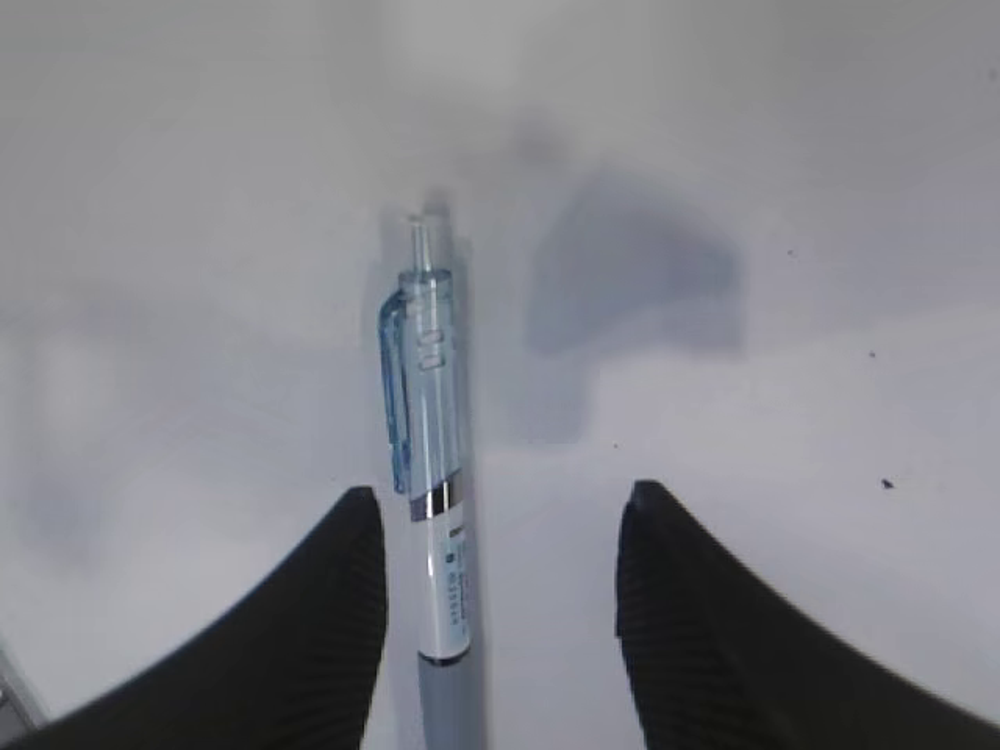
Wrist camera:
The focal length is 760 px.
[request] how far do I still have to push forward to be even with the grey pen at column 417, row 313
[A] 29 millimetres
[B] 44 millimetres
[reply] [B] 44 millimetres
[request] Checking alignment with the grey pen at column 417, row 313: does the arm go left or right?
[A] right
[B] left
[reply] [B] left
